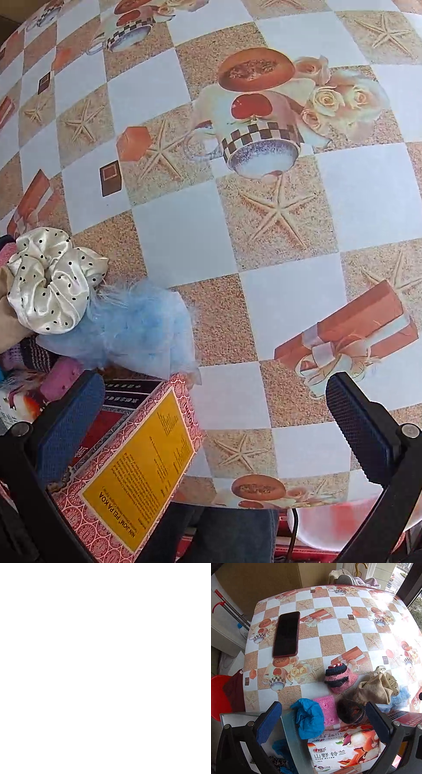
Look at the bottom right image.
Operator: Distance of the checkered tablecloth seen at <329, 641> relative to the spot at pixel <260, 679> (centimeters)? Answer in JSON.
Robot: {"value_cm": 23.0}
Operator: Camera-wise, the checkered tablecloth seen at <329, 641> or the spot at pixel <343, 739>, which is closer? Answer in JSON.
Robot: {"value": "spot at pixel <343, 739>"}
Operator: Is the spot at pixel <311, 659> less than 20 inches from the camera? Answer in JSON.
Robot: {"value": true}
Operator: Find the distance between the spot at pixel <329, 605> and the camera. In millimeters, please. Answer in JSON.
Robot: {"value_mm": 310}
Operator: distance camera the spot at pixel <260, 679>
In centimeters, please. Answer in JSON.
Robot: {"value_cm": 26.0}
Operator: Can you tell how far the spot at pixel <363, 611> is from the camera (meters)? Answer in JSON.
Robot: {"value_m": 0.296}
